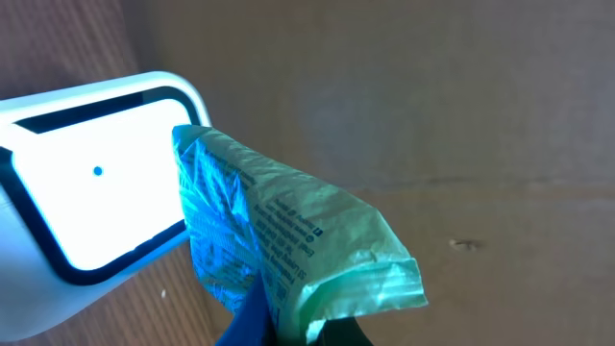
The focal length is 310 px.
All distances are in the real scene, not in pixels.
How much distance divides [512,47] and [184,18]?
22.3 centimetres

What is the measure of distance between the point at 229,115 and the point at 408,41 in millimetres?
138

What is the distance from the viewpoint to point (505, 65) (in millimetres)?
173

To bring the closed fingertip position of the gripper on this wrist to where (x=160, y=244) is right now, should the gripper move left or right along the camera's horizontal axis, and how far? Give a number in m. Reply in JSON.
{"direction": "left", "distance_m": 0.071}

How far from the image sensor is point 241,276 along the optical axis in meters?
0.104

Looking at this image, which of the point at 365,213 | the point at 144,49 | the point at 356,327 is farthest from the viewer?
the point at 144,49

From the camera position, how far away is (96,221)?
130 millimetres

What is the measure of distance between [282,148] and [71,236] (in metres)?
0.144

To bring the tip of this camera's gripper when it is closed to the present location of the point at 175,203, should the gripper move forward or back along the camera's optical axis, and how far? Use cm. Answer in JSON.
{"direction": "forward", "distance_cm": 6.4}

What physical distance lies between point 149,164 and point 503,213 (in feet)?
0.670

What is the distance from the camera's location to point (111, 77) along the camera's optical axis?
8.29 inches

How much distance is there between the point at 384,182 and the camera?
0.706 ft

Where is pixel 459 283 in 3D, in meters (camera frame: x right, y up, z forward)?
(0.107, -0.077, 0.214)

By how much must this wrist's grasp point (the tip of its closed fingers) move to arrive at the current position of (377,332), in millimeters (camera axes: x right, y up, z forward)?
(58, -93, 152)

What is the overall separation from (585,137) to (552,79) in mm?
37

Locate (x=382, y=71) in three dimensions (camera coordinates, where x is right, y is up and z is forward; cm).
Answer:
(4.9, 6.3, 19.7)

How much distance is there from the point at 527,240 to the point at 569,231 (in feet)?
0.072

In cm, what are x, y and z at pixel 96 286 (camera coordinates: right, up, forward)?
(-8.9, -4.9, 13.2)

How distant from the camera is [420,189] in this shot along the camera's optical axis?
0.207 meters

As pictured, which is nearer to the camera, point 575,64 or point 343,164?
point 575,64

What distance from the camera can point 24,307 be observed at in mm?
119

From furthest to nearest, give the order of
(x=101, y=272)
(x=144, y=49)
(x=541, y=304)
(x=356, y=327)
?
(x=144, y=49)
(x=541, y=304)
(x=101, y=272)
(x=356, y=327)

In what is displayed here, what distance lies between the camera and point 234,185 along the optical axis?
97 millimetres

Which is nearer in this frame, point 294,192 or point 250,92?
point 294,192

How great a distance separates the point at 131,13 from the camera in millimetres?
231

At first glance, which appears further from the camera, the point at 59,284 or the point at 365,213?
the point at 59,284

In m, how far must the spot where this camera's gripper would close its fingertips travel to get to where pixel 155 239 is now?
0.091
